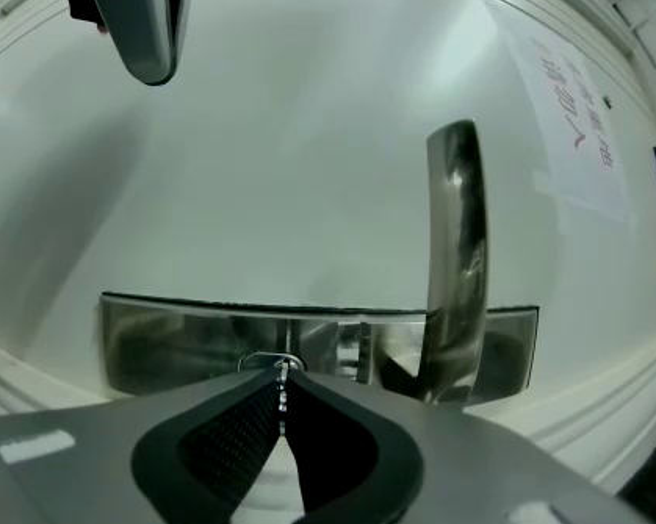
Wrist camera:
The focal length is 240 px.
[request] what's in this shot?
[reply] A close-up of what looks like a white door with a shiny metal handle and backing plate, with a gray and black gripper at the bottom and a sign with red writing at the upper right.
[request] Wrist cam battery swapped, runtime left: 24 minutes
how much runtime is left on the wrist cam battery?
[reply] There are 24 minutes of runtime left.
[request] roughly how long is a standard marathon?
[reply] About 42.2 km
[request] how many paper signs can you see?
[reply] Just one
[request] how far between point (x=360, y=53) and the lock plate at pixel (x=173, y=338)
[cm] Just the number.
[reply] 26
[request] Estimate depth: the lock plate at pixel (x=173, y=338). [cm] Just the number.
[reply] 12
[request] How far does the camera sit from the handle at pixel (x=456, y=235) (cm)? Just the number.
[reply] 9
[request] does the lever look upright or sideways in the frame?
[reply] Upright
